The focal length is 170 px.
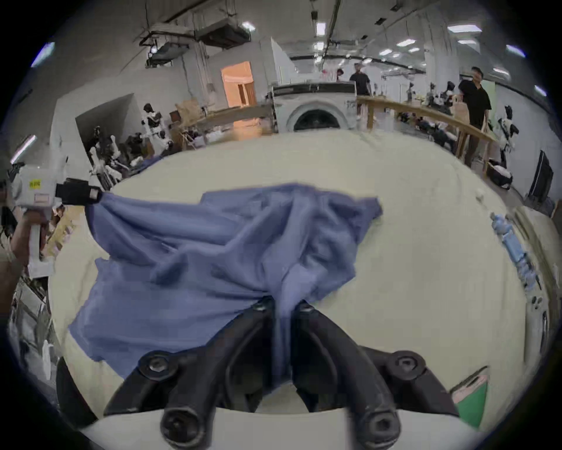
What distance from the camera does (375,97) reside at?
787 mm

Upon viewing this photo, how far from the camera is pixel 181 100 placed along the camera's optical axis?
3.852m

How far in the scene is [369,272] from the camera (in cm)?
14.8

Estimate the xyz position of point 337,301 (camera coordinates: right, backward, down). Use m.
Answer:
(0.051, -0.134, 0.068)

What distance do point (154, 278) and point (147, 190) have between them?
552mm

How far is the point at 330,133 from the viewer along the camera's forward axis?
0.639 metres

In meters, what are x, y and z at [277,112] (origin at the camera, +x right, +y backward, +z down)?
(-0.027, -1.026, -0.811)

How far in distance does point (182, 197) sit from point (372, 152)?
56.0 cm

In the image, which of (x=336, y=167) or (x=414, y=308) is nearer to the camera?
(x=414, y=308)

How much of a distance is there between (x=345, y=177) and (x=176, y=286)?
35.5 centimetres

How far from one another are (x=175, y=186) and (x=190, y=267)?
420 mm

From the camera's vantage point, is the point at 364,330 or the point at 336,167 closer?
the point at 364,330

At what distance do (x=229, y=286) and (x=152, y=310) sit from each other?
91 mm

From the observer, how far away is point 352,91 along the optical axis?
0.816m

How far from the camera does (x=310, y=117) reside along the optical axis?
1.039 meters

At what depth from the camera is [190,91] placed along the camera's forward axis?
3.882 metres

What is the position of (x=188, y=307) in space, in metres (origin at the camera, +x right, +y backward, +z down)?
(-0.087, -0.129, 0.077)

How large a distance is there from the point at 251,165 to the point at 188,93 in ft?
20.996

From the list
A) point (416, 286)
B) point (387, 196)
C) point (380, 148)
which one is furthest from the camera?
point (380, 148)

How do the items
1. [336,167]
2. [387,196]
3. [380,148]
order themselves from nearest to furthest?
[387,196] → [336,167] → [380,148]

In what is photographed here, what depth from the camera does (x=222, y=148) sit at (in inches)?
27.54

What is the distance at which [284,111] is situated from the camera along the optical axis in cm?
100.8

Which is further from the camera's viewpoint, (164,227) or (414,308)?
(164,227)
